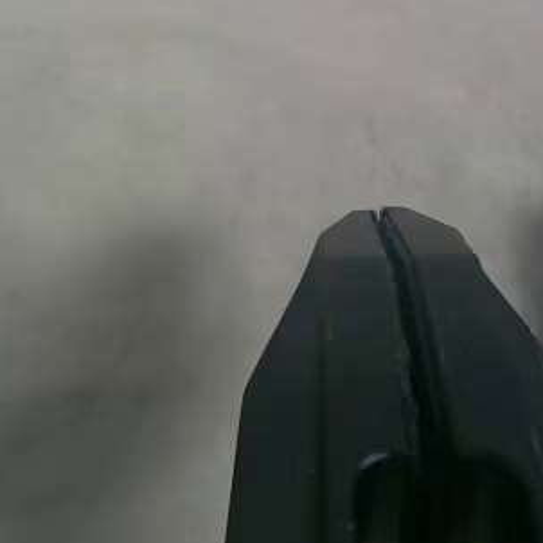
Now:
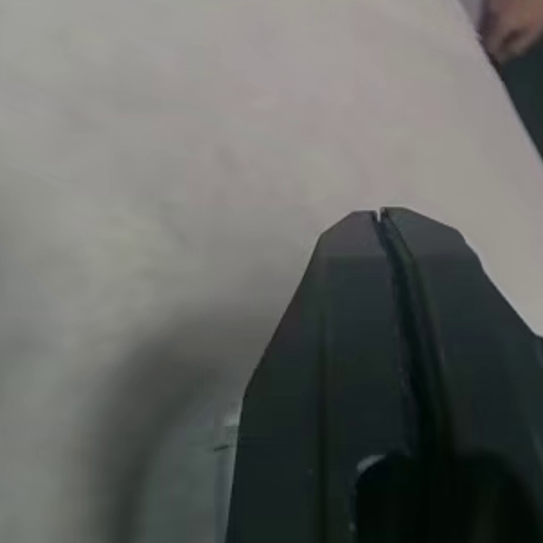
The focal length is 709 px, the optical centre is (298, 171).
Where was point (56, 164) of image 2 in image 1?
[455, 130]
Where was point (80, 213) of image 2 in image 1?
[478, 167]
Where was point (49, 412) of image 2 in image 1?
hidden
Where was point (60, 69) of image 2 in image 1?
[443, 56]
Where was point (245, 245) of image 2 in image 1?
out of view
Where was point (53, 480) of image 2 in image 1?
hidden
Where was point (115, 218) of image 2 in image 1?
[501, 174]
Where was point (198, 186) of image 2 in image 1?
out of view
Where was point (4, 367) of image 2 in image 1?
hidden
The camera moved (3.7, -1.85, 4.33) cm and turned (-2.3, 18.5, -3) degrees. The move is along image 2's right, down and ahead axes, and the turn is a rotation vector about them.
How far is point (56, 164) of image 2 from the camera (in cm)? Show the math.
In image 1: (455, 130)
Lens distortion: small
Without the rotation = (455, 130) rotated by (2.3, -18.5, 3) degrees = (226, 104)
Shift in x = 226 - 56 = 170 px
Pixels from centre = 226 - 298 = -72 px
Depth = (focal length × move right - pixels from centre × move ahead) / shift = (709 × 3.7 - (-72) × 4.33) / 170 = (2623.3 - (-311.76)) / 170 = 2935.06 / 170 = 17.3 cm
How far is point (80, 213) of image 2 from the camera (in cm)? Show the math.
In image 1: (478, 167)
Lens distortion: small
Without the rotation = (478, 167) rotated by (2.3, -18.5, 3) degrees = (246, 142)
Shift in x = 246 - 80 = 166 px
Pixels from centre = 246 - 298 = -52 px
Depth = (focal length × move right - pixels from centre × move ahead) / shift = (709 × 3.7 - (-52) × 4.33) / 166 = (2623.3 - (-225.16)) / 166 = 2848.46 / 166 = 17.2 cm
